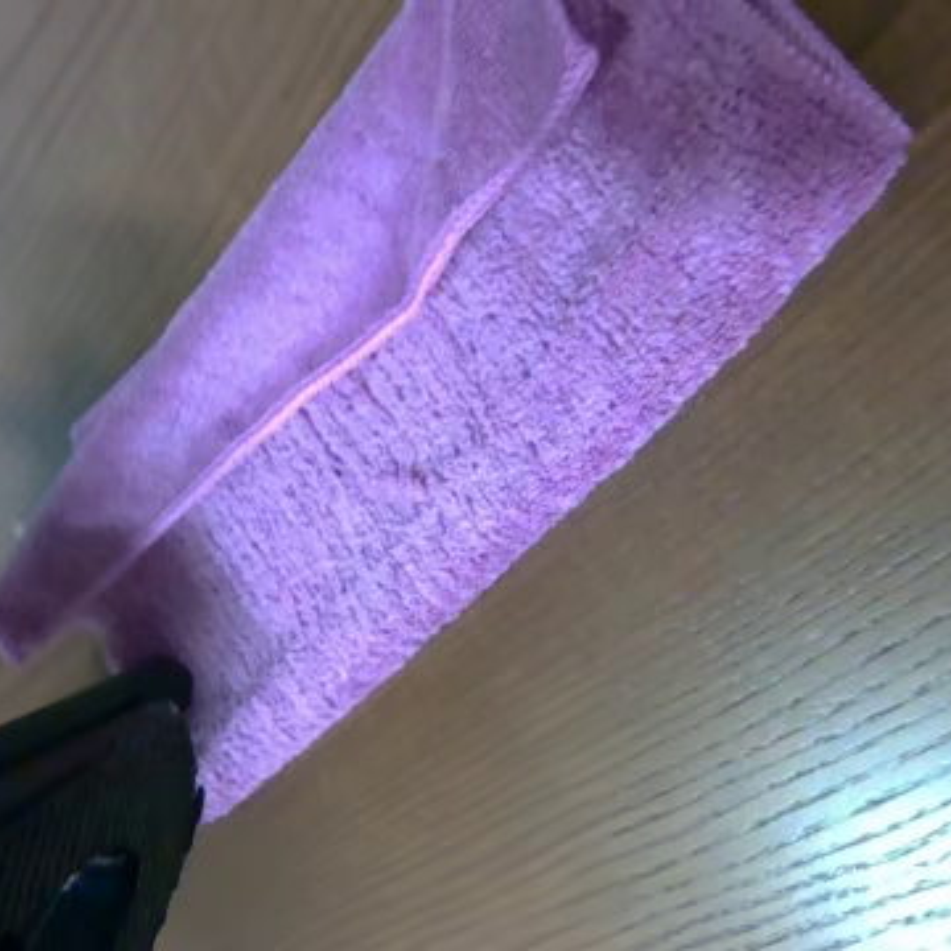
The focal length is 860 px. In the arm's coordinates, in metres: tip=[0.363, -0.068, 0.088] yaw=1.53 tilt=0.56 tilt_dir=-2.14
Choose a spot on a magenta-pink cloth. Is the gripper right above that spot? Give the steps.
Magenta-pink cloth: at (579, 175)
Going straight down, the gripper lands at: (832, 572)
Offset right in the picture ≈ -0.056 m
Offset up in the picture ≈ 0.084 m
Picture right, in the arm's axes = (cos(yaw), sin(yaw)) = (cos(1.53), sin(1.53)) = (0.041, 0.999)
Picture up, in the arm's axes = (-sin(yaw), cos(yaw)) = (-0.999, 0.041)
Move = offset right × picture right + offset up × picture up = -0.056 × (0.041, 0.999) + 0.084 × (-0.999, 0.041) = (-0.086, -0.052) m
New position = tip + move = (0.363, -0.068) + (-0.086, -0.052) = (0.277, -0.120) m
Length of the move = √((-0.086)² + (-0.052)²) = 0.100 m
Lined up (within 0.02 m)? 0.100 ≥ 0.02, so no
